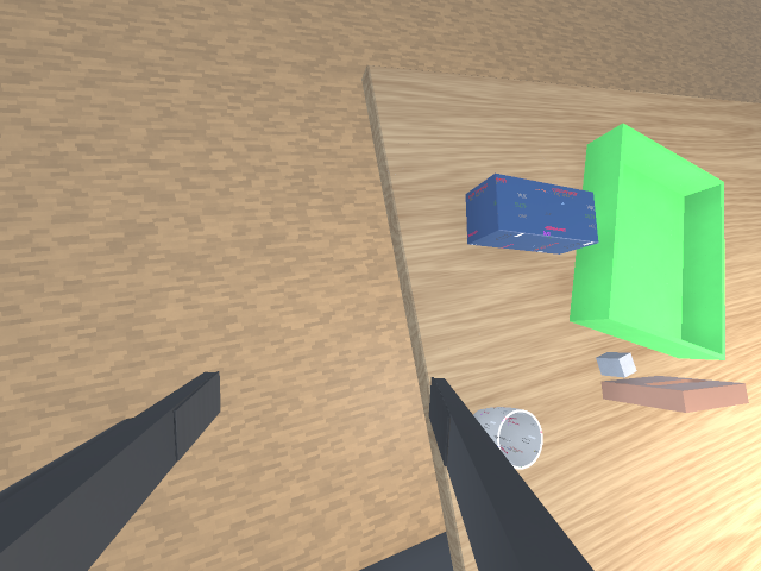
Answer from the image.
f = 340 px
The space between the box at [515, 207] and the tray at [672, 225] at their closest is 3cm.
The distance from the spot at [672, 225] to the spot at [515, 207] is 39cm.
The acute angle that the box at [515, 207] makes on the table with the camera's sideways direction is 0°.
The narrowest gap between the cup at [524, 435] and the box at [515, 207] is 20cm.
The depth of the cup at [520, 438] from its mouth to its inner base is 6cm.
